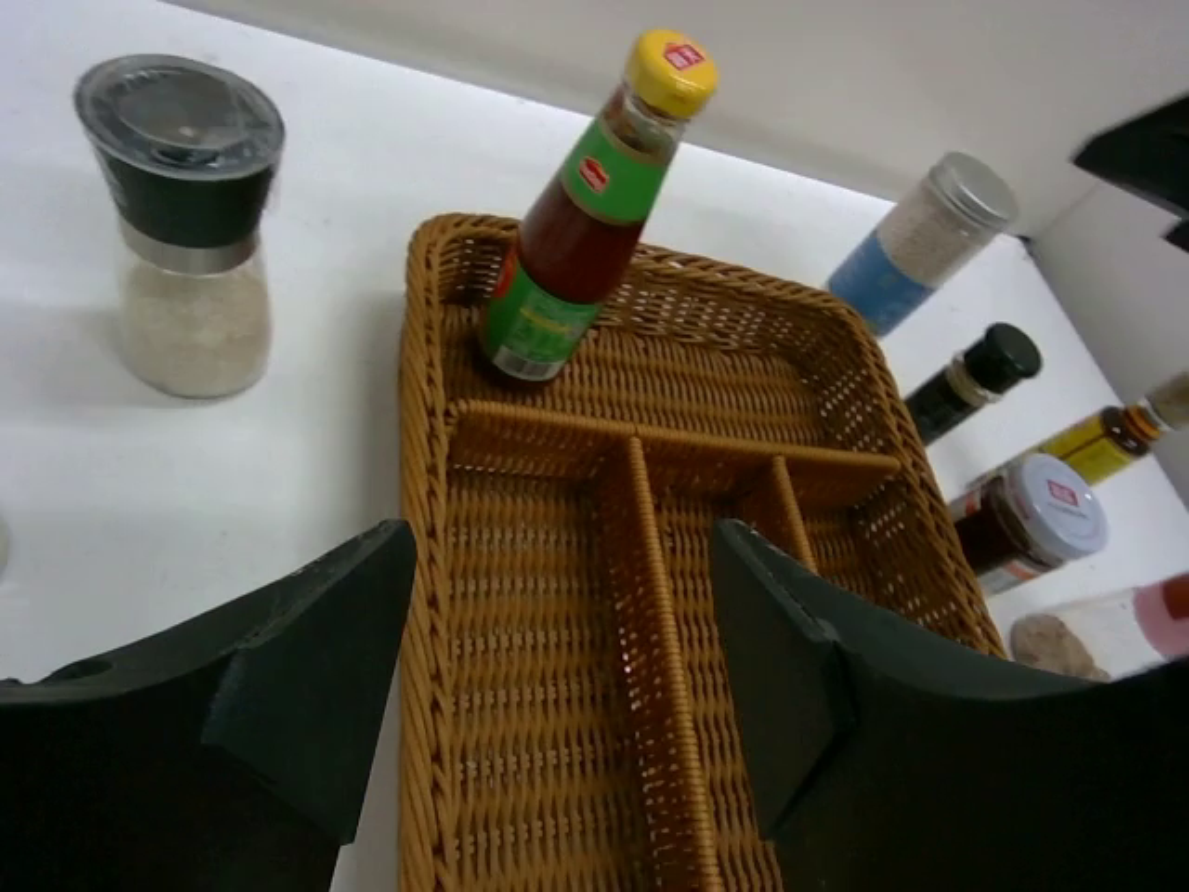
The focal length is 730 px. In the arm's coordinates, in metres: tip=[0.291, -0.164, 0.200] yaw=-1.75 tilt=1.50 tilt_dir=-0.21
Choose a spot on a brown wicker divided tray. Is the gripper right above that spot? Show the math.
Brown wicker divided tray: pixel (571, 757)
Where the gripper would land: (422, 703)
Error right in the picture ≈ 0.075 m
Error up in the picture ≈ 0.000 m
Picture right, in the arm's axes = (cos(yaw), sin(yaw)) = (cos(-1.75), sin(-1.75)) = (-0.178, -0.984)
Picture up, in the arm's axes = (-sin(yaw), cos(yaw)) = (0.984, -0.178)
Move = error right × picture right + error up × picture up = 0.075 × (-0.178, -0.984) + 0.000 × (0.984, -0.178) = (-0.013, -0.074) m
Goal = tip + move = (0.291, -0.164) + (-0.013, -0.074) = (0.278, -0.238) m
Distance to move = √((-0.013)² + (-0.074)²) = 0.075 m
Lined up (within 0.02 m)? 0.075 ≥ 0.02, so no
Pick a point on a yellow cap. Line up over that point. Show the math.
Yellow cap: pixel (671, 73)
Where the gripper would land: (422, 703)
Error right in the picture ≈ 0.031 m
Error up in the picture ≈ 0.178 m
Picture right, in the arm's axes = (cos(yaw), sin(yaw)) = (cos(-1.75), sin(-1.75)) = (-0.178, -0.984)
Picture up, in the arm's axes = (-sin(yaw), cos(yaw)) = (0.984, -0.178)
Move = error right × picture right + error up × picture up = 0.031 × (-0.178, -0.984) + 0.178 × (0.984, -0.178) = (0.170, -0.062) m
Goal = tip + move = (0.291, -0.164) + (0.170, -0.062) = (0.461, -0.226) m
Distance to move = √(0.170² + (-0.062)²) = 0.181 m
Lined up before moving (within 0.02 m)? 0.181 ≥ 0.02, so no
